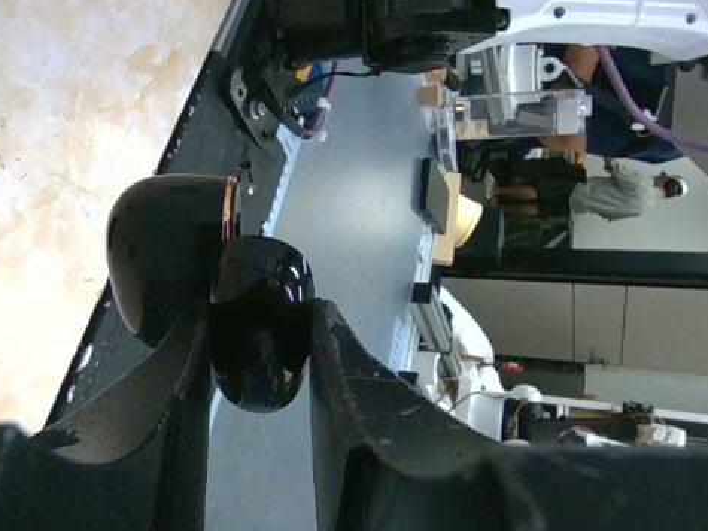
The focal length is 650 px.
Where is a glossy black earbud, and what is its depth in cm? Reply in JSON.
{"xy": [264, 288], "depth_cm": 12.7}
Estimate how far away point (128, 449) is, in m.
0.070
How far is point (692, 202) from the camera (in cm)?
427.6
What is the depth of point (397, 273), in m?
0.781
